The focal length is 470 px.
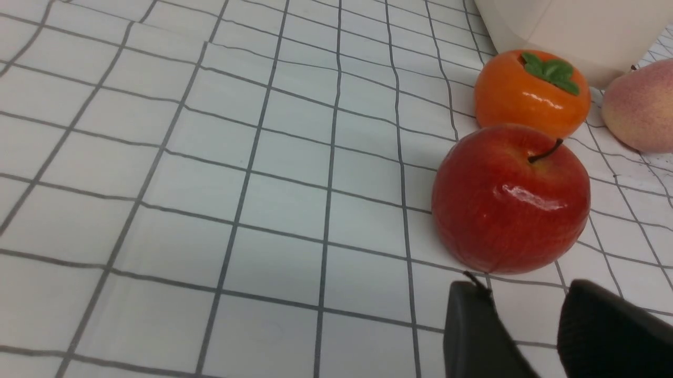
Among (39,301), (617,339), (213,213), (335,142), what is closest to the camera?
(617,339)

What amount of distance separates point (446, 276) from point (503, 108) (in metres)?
0.136

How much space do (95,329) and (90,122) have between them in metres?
0.128

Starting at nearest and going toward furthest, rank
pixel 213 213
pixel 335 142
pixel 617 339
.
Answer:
pixel 617 339 < pixel 213 213 < pixel 335 142

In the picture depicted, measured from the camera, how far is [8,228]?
0.682 feet

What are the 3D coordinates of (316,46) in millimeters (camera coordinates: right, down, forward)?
(-20, -127, 405)

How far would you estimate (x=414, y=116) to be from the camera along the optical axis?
1.223 ft

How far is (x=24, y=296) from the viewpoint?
0.190m

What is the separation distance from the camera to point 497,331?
0.094 m

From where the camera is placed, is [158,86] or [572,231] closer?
[572,231]

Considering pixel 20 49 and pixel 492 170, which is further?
pixel 20 49

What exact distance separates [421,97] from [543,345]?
0.725ft

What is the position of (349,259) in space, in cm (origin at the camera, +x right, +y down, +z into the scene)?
(0.5, 3.4, 25.2)

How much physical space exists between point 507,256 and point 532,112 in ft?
0.453

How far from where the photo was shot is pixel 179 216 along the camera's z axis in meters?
0.243

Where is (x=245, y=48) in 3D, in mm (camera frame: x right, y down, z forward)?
(-74, -115, 372)

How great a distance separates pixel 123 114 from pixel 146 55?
0.067 metres

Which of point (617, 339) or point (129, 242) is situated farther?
point (129, 242)

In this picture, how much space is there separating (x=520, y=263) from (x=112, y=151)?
0.725 ft

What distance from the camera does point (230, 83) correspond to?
1.099 feet

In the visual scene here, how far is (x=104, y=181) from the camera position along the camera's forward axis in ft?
0.797

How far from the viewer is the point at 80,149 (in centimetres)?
25.2

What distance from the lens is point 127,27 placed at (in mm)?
341
